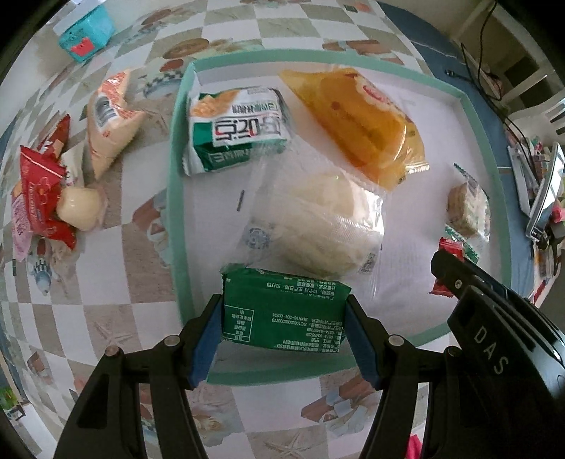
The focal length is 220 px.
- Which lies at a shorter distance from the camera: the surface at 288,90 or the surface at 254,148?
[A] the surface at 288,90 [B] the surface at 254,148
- [B]
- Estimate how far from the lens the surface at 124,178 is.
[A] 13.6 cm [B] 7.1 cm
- [A]
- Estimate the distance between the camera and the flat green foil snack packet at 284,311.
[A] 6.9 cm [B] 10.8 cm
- [B]
